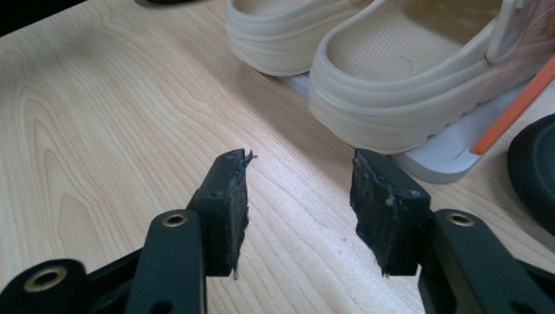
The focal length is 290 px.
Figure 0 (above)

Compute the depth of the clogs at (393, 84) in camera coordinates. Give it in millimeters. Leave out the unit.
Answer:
145
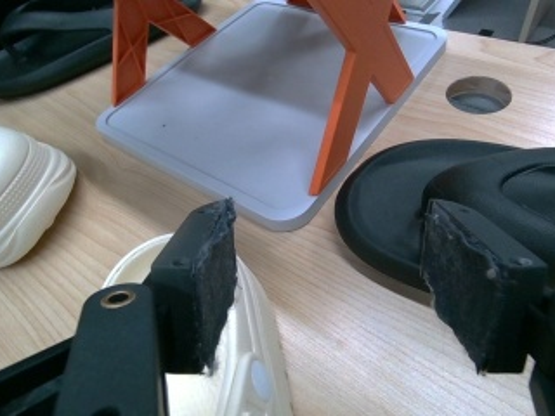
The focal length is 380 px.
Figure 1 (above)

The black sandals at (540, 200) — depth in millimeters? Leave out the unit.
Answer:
206
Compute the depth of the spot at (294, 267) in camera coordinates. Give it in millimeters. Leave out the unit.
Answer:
237
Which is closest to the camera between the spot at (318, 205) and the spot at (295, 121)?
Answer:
spot at (318, 205)
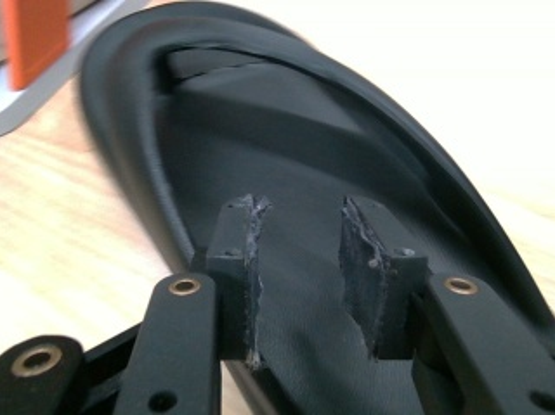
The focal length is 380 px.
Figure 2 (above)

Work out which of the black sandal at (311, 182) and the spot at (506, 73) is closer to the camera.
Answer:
black sandal at (311, 182)
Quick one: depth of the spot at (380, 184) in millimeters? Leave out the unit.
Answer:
162
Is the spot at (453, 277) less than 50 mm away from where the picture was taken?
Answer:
No.
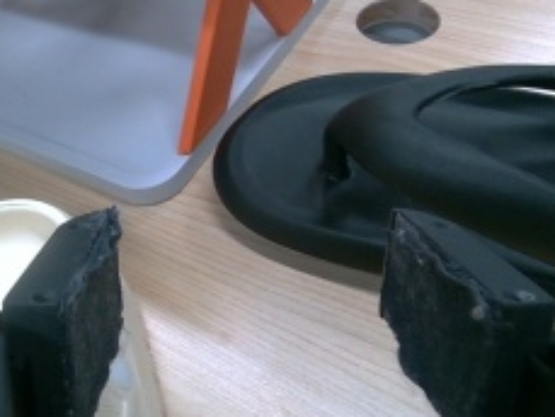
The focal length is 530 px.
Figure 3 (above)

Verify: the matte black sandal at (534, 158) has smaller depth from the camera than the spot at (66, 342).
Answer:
No.
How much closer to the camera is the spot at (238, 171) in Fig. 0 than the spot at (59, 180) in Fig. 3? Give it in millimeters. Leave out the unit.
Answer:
187
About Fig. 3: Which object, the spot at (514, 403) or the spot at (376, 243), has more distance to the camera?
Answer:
spot at (376, 243)
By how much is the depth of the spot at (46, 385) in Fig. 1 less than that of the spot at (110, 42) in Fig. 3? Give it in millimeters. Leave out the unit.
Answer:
270
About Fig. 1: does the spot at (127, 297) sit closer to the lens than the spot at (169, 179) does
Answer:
Yes.
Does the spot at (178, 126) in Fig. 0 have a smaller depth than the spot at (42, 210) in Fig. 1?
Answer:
Yes.
